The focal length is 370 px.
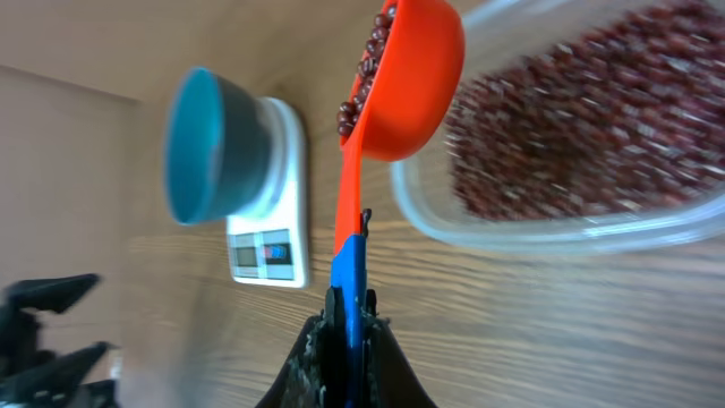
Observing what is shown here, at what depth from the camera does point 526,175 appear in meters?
0.20

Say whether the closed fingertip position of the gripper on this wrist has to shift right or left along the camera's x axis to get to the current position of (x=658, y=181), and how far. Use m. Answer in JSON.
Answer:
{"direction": "right", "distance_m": 0.130}

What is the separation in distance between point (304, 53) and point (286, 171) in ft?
0.49

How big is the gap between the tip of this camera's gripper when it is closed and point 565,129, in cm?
16.1

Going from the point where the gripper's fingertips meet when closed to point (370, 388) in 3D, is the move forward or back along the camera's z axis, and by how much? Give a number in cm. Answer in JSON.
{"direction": "back", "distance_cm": 3.2}

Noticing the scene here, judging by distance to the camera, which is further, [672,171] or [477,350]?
[477,350]

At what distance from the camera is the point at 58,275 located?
912mm

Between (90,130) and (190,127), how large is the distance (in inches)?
27.85

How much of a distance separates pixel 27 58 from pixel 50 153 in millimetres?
223

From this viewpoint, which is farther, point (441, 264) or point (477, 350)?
point (441, 264)

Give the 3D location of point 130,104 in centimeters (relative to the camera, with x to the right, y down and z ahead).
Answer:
(-63.3, -27.0, 101.0)

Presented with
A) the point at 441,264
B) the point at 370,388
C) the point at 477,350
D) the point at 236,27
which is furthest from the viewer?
the point at 236,27

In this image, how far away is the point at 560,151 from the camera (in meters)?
0.19

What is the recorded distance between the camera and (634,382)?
0.19m

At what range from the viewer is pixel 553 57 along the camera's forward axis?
19.3 centimetres

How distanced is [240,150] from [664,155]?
0.31 metres

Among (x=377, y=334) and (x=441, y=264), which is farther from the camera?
(x=441, y=264)

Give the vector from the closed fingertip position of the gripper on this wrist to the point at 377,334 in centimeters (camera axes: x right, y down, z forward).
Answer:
(0.4, -0.6, -1.5)

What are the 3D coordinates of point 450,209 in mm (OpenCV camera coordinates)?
(56, 4, 225)

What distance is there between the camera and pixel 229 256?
53.0 cm

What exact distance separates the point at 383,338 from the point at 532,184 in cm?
15.4

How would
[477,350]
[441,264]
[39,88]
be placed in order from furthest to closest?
[39,88] → [441,264] → [477,350]

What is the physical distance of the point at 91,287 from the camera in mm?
450

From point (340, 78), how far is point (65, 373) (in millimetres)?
417

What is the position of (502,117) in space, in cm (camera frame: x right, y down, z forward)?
(8.3, -4.9, 21.2)

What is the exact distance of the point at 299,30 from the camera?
0.44 m

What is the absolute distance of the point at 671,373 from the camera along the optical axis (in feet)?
0.58
